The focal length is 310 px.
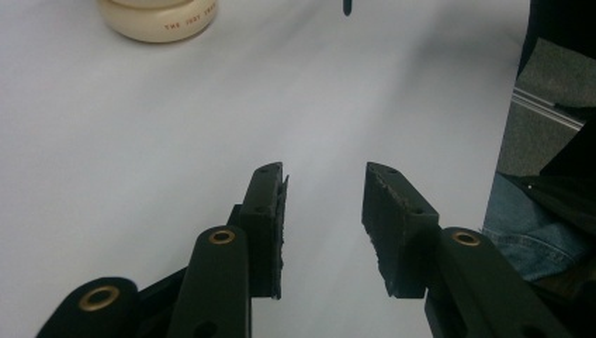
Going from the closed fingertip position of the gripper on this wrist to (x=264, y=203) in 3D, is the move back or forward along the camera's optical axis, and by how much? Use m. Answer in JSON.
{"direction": "back", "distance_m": 0.032}

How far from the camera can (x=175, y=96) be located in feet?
0.797

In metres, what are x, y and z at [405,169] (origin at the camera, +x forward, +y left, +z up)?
(0.232, -0.082, 0.000)

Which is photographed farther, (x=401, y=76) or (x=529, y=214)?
(x=529, y=214)

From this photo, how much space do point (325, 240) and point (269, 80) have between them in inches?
5.62

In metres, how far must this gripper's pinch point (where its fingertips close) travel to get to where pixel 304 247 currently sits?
0.093

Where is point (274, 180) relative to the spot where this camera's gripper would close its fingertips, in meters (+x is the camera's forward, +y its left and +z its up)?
(-0.018, 0.017, 0.004)

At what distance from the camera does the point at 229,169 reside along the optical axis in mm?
217

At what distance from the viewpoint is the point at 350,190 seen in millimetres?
219

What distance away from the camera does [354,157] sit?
0.233m

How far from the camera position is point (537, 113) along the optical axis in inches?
47.22

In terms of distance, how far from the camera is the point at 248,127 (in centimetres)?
23.6

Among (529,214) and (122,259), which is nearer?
(122,259)

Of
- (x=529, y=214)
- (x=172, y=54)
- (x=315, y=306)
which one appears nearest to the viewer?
(x=315, y=306)

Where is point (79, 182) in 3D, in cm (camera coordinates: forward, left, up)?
(20.1, 14.5, -0.9)

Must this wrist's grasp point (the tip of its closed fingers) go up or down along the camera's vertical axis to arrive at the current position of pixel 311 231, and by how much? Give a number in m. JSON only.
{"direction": "down", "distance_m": 0.034}

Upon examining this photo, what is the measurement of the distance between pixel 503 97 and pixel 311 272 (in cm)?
24.3

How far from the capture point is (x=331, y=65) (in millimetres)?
278

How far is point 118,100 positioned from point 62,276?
0.131 meters

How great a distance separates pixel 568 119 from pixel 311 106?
1.432 m

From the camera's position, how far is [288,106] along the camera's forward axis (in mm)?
250

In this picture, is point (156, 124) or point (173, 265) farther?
point (156, 124)

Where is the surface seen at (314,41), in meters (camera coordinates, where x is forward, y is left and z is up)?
(0.291, -0.015, 0.122)

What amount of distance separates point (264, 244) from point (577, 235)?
0.376 meters

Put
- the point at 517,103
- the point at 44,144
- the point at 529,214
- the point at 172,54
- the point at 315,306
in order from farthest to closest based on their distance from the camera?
the point at 517,103 → the point at 529,214 → the point at 172,54 → the point at 44,144 → the point at 315,306

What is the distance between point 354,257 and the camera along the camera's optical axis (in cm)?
19.6

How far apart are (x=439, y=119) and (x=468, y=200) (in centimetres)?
7.6
